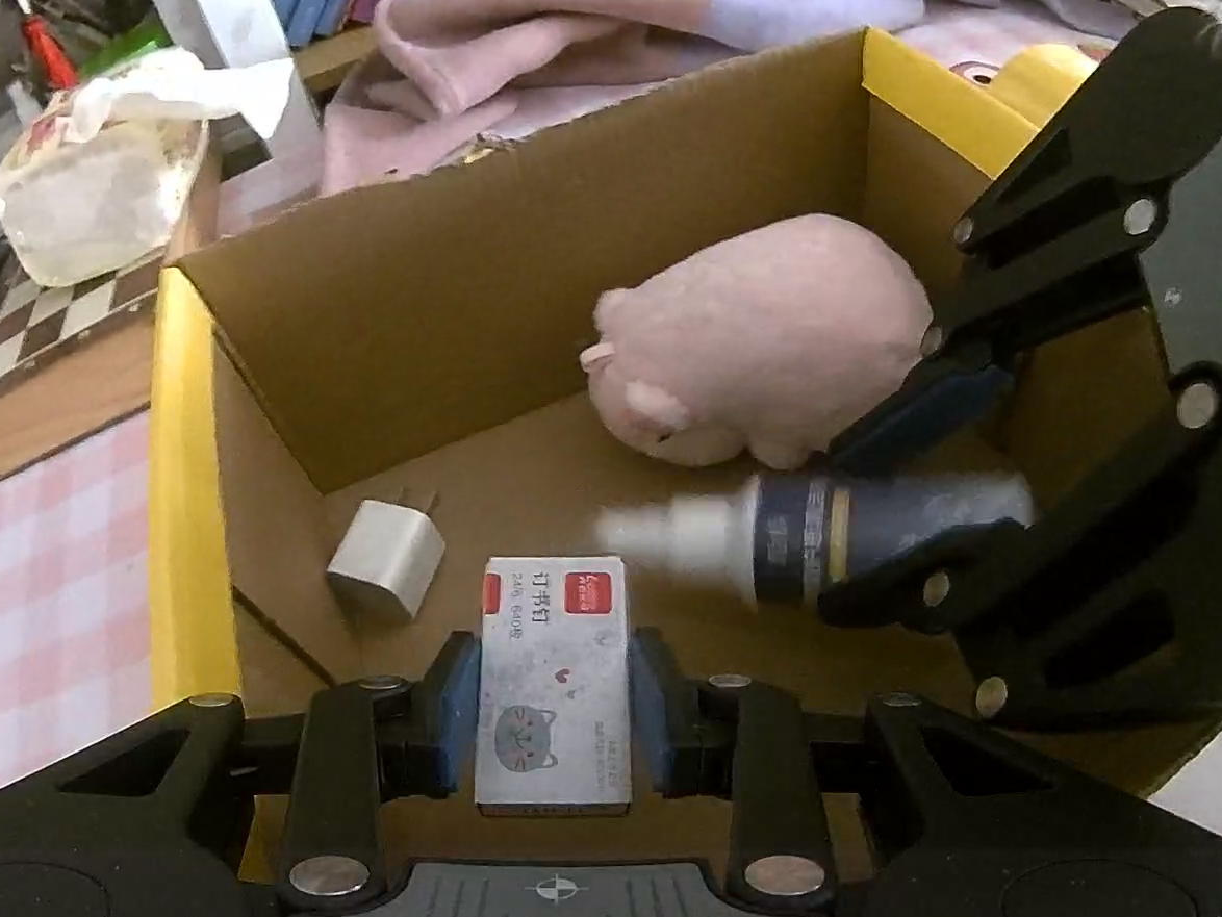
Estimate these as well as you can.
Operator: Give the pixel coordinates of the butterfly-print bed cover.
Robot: No butterfly-print bed cover in this image.
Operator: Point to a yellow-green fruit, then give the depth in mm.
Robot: Yellow-green fruit not visible.
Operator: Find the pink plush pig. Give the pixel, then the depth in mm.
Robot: (757, 356), 213 mm
